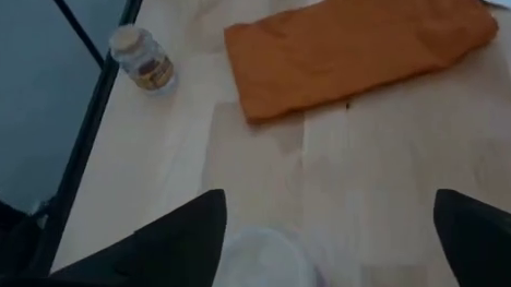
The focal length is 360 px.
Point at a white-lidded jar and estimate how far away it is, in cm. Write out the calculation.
Location: (139, 55)
Edges: (127, 72), (158, 45)
Apparent span = sqrt((158 - 127)^2 + (72 - 45)^2) = 41 px
True span ≈ 3.8 cm
Distance from the camera = focal length * true span / apparent span = 360 * 3.8 / 41 = 33.4 cm
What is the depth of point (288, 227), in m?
0.27
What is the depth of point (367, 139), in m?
0.29
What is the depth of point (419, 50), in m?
0.31
